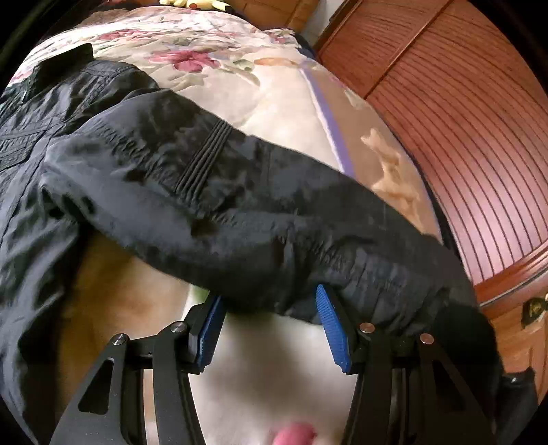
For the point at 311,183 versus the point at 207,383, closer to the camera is the point at 207,383.
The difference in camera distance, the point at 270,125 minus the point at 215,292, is 5 inches.
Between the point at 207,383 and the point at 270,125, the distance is 11 inches.
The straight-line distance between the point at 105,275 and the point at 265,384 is 5 inches.
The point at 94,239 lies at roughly 4 inches from the camera.
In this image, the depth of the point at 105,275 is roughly 4 inches.
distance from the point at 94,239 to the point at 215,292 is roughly 4 inches
